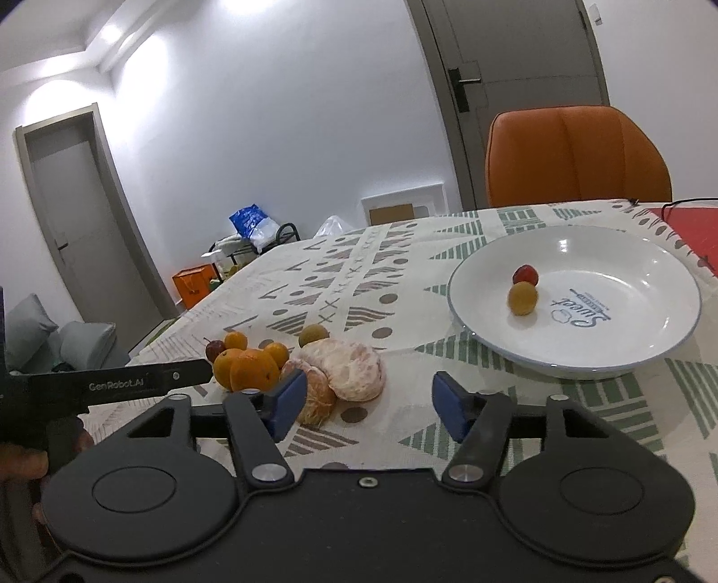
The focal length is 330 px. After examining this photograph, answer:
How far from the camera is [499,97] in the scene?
1314mm

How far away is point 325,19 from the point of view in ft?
4.300

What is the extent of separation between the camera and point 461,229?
0.441 m

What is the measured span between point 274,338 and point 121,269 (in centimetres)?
269.3

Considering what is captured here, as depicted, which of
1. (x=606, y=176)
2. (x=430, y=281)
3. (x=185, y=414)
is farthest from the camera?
(x=606, y=176)

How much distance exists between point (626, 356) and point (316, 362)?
8.96 inches

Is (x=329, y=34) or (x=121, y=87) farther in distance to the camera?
(x=121, y=87)

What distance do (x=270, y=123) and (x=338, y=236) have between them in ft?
4.992

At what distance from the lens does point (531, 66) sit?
117.6 cm

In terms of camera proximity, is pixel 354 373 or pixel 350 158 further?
pixel 350 158

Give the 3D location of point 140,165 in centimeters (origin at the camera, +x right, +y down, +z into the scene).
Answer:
(-185.6, -106.4, 211.8)

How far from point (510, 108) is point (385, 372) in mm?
1594

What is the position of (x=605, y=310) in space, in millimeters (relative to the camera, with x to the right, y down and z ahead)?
(189, 11, 219)

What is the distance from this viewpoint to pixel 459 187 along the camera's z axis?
63.60 inches

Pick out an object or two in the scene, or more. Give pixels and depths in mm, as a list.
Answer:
- red fruit [525,274]: 264 mm
- pomelo [350,369]: 234 mm
- white plate [646,287]: 207 mm
- yellow fruit [522,298]: 244 mm

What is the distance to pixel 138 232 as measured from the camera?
7.341ft

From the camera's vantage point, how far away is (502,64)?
122.2 centimetres

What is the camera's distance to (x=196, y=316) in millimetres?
452
